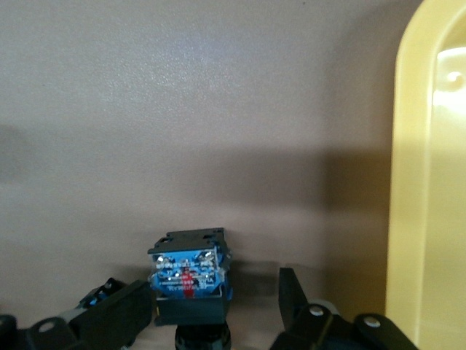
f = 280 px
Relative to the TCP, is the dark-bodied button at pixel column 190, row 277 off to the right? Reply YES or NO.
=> NO
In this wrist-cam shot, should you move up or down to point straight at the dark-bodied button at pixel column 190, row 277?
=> up
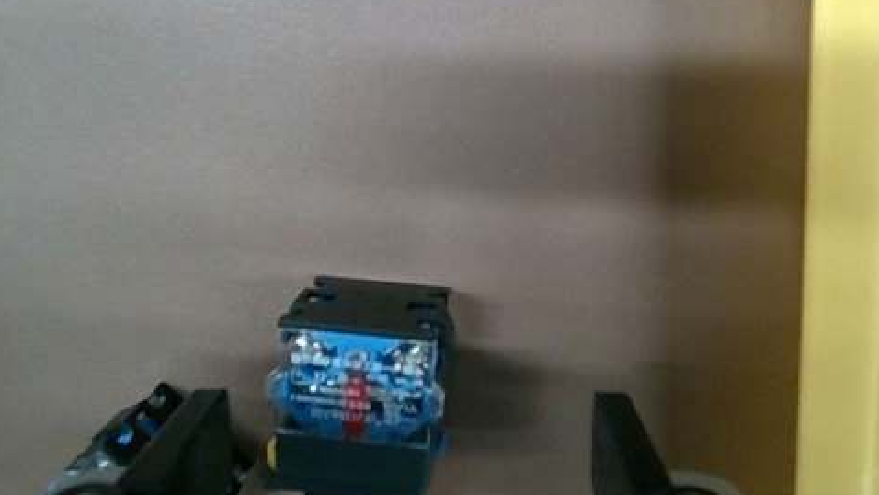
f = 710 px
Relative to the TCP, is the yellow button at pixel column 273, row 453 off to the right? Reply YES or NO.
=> NO
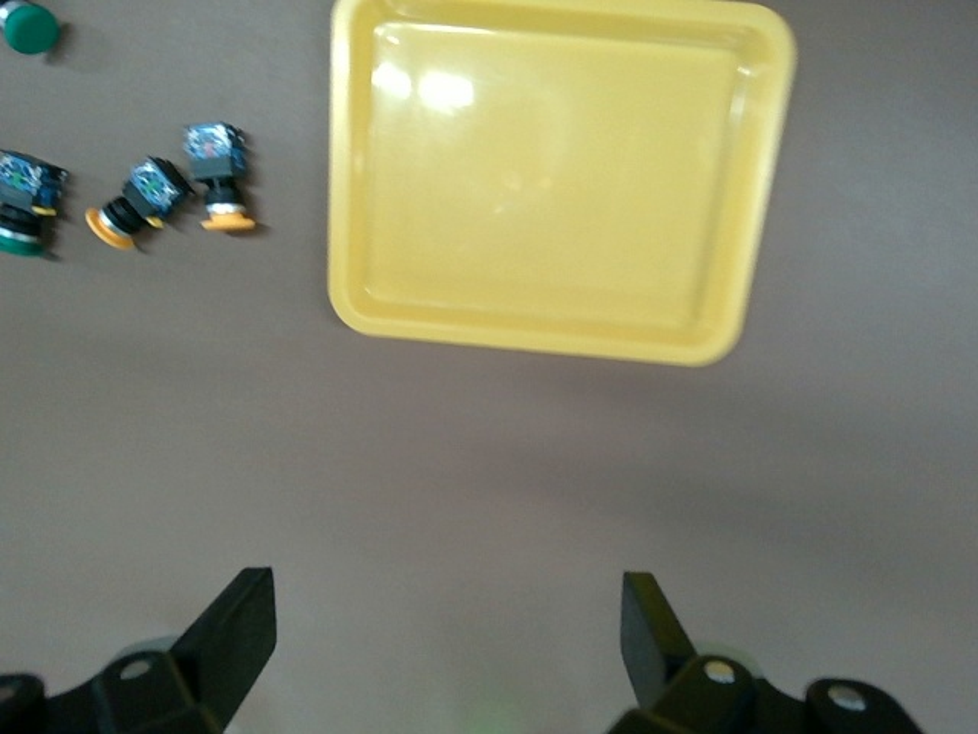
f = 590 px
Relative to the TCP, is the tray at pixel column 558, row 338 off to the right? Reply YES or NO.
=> YES
